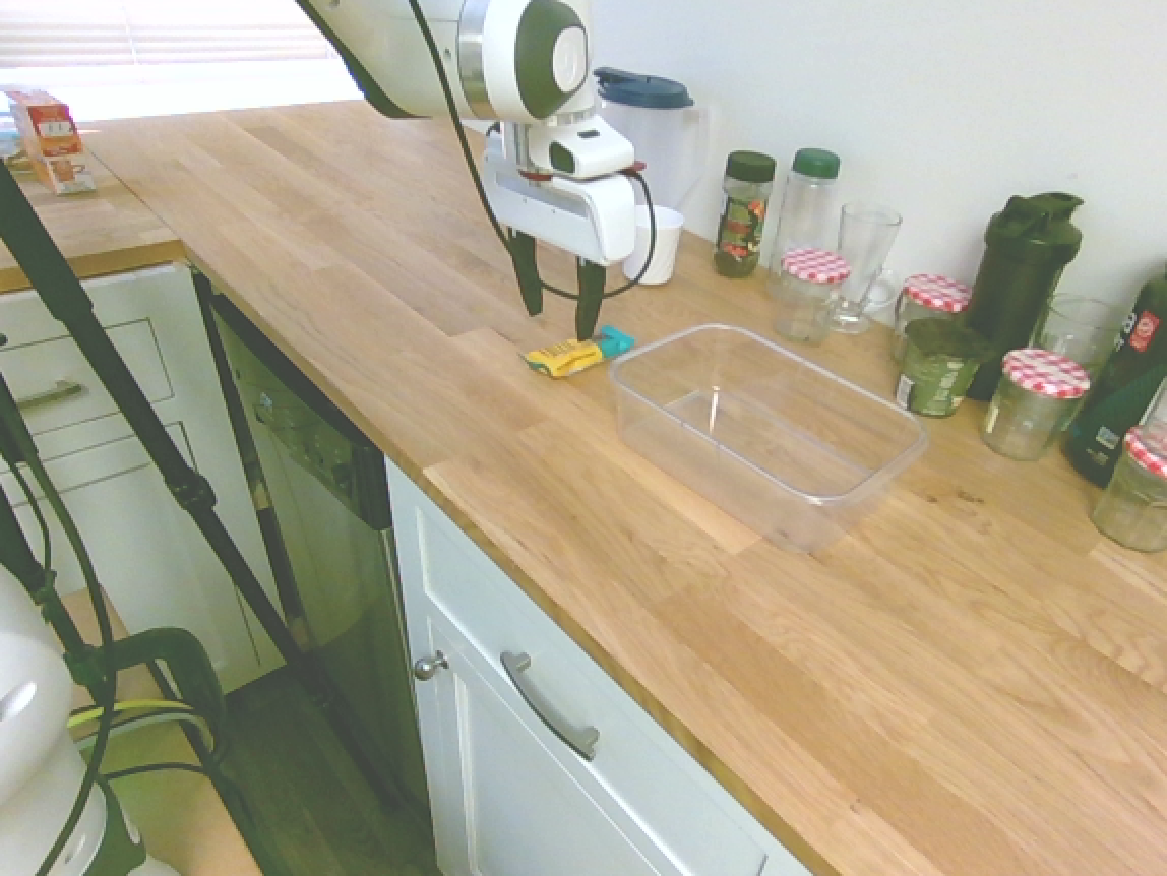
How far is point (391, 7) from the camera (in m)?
0.589
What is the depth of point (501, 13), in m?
0.573
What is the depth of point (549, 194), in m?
0.749
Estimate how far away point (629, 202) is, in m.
0.715
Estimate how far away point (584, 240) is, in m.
0.735
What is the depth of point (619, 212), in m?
0.710
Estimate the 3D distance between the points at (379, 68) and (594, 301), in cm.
28.0
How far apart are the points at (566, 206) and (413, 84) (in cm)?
17.3
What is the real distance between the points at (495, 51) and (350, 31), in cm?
10.2
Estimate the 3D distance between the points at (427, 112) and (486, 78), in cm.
7.6
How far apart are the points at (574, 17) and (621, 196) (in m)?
0.146
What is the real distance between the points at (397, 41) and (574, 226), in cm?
20.9
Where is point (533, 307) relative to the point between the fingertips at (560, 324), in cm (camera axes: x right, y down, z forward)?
-3.1, -2.1, 1.7
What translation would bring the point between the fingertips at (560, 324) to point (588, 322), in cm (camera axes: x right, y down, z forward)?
3.4, 0.6, -4.3
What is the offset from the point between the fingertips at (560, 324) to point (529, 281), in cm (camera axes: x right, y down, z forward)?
-3.2, -4.5, -0.3
